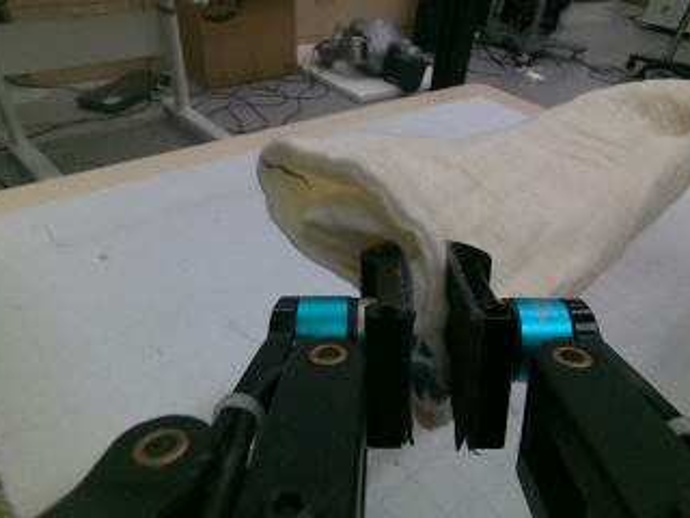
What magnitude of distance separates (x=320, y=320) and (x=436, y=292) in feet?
0.089

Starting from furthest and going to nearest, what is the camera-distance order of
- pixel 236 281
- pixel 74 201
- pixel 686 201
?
pixel 686 201 > pixel 74 201 > pixel 236 281

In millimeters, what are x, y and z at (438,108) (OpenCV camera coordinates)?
(121, -193, 596)

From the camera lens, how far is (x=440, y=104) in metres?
0.611

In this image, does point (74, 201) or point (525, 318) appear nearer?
point (525, 318)

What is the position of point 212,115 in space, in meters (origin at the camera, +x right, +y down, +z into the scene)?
(-0.577, -0.629, 2.089)

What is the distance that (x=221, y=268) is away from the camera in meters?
0.332

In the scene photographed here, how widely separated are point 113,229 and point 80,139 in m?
1.768

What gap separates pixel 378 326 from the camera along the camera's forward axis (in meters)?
0.077

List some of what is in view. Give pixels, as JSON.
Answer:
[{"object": "cloth", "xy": [522, 195]}]

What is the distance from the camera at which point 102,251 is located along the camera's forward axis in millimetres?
340

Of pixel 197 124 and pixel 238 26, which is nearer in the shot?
pixel 197 124

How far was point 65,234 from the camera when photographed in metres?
0.354

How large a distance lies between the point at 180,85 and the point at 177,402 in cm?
190.6

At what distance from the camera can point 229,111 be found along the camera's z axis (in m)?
2.141

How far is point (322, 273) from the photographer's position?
333 millimetres

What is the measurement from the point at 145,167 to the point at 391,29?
2417 millimetres

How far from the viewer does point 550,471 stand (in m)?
0.066
